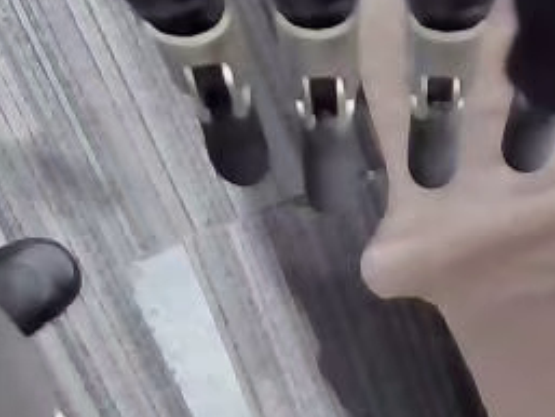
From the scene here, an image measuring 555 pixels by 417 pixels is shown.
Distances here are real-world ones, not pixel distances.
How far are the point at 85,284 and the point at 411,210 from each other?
0.989ft

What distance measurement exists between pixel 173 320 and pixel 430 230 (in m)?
0.283

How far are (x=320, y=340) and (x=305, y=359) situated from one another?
0.024 m

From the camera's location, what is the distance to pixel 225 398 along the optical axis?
23.69 inches

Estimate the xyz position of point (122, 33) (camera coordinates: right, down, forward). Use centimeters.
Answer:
(-12.6, -14.4, 61.2)

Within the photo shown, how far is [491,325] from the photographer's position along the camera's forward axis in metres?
0.442

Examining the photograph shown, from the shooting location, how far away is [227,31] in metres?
0.138

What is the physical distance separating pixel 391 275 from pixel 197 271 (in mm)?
225

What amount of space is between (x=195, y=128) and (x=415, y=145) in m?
0.460

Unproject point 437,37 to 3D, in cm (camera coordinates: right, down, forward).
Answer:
(3.1, -3.3, 12.8)

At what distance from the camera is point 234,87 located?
0.154 meters

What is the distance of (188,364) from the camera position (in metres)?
0.598

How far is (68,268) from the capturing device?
533 mm

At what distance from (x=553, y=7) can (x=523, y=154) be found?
4.20 inches

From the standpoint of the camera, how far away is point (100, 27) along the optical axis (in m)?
0.609

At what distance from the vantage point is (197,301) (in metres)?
0.606

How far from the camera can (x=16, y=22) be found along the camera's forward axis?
595 mm

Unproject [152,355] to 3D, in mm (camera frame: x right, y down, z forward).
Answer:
(-107, 130, 592)
